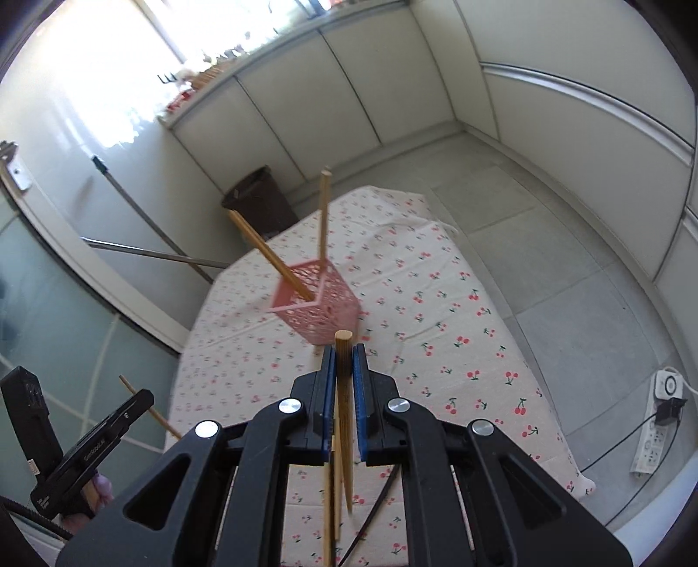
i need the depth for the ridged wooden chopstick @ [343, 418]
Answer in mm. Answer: 119 mm.
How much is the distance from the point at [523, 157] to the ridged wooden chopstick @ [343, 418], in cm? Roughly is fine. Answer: 96 cm.
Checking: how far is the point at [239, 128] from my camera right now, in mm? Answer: 984 mm.
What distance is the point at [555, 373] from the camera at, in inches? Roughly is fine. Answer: 16 in.
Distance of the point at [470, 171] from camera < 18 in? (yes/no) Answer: No.
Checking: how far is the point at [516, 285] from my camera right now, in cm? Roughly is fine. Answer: 55 cm.
